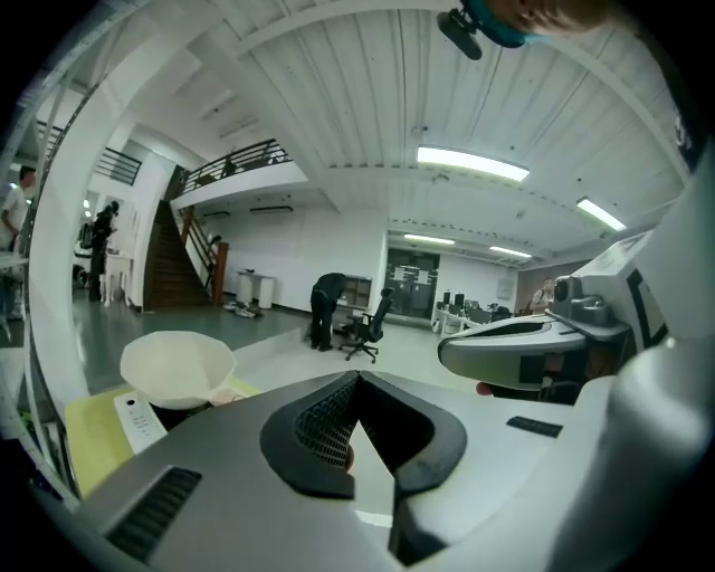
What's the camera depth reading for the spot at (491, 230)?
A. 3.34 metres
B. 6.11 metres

A. 3.34 metres

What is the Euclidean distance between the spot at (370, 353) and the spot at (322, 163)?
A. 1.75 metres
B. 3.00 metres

B. 3.00 metres

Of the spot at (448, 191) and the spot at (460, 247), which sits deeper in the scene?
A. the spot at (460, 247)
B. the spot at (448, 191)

A. the spot at (460, 247)

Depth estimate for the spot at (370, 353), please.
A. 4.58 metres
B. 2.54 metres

B. 2.54 metres

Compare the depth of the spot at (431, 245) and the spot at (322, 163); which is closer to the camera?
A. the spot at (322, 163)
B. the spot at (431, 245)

A. the spot at (322, 163)

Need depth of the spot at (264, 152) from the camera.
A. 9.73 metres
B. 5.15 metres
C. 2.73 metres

C. 2.73 metres

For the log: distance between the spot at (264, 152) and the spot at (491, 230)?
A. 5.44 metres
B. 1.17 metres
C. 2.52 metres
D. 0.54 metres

A. 5.44 metres

